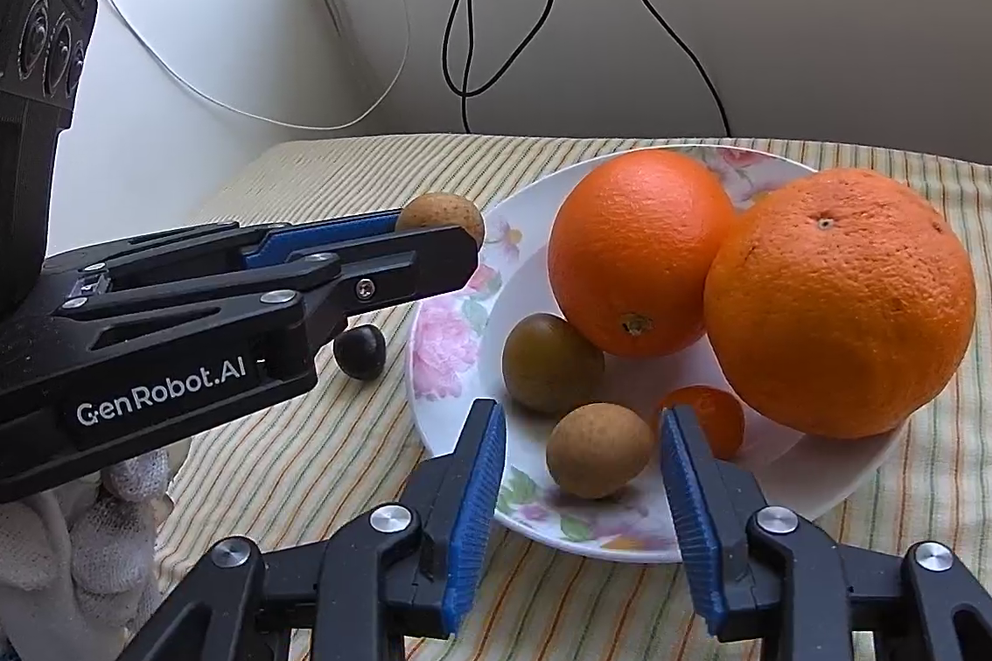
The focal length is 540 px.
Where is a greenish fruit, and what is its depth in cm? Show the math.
Position in the image: (553, 364)
Edges: (516, 405), (579, 334)
Apparent size = √((579 - 516)² + (405 - 334)²) = 95 px
Physical size ≈ 3.2 cm
Distance = focal length · physical size / apparent size = 540 · 3.2 / 95 = 18.2 cm
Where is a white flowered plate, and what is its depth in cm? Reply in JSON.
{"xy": [807, 472], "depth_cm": 12.9}
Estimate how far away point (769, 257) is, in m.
0.119
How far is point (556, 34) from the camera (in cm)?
43.4
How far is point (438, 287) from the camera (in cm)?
14.3
